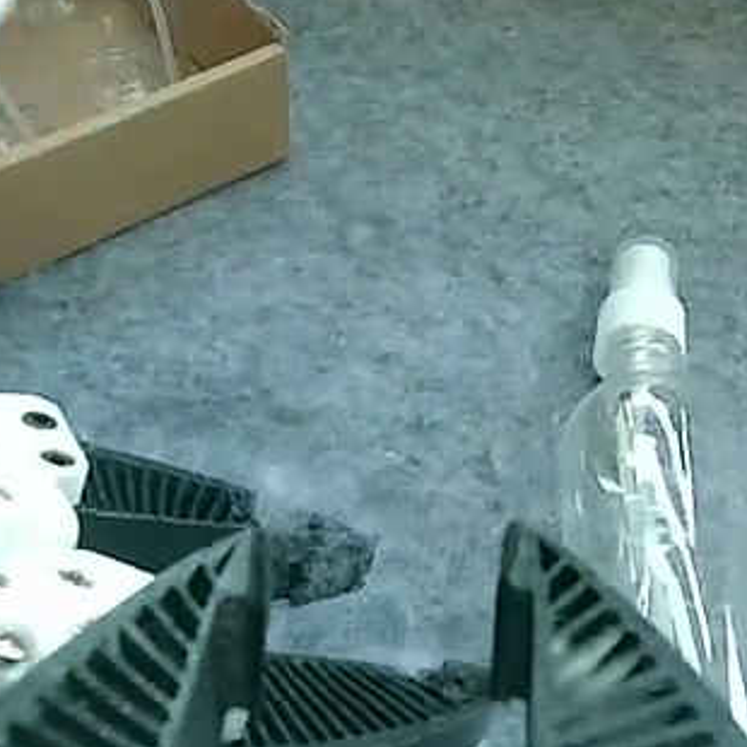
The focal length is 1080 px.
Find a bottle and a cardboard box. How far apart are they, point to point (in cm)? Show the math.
Bottle: at (630, 509), depth ≈ 25.7 cm
Cardboard box: at (30, 203), depth ≈ 28.6 cm
Gap across the image ≈ 16.9 cm
Depth gap = 28.6 - 25.7 = 2.9 cm
Distance = sqrt(gap across the image^2 + depth gap^2) = sqrt(16.9^2 + 2.9^2) = 17.1 cm
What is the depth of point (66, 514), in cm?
14.0
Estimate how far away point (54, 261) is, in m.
0.31
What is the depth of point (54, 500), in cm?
14.0
